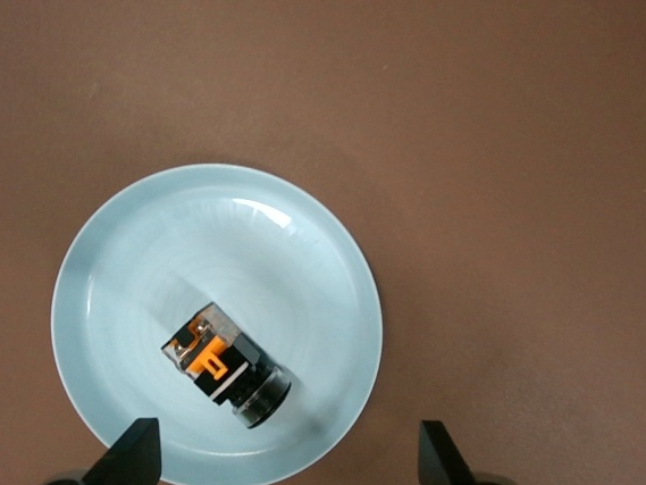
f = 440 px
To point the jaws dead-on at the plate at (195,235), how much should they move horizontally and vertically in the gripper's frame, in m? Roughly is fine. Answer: 0.06 to the left, then 0.08 up
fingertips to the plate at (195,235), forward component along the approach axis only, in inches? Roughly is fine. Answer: 4
